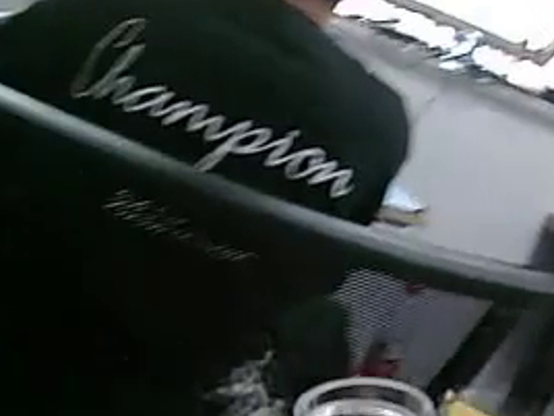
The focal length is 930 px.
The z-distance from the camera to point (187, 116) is 0.784 m.
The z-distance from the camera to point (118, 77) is 0.783 m.
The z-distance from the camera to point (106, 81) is 0.782 m.
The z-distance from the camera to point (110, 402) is 0.684 m.
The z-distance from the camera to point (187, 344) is 0.661 m.
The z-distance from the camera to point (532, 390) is 2.085 m.
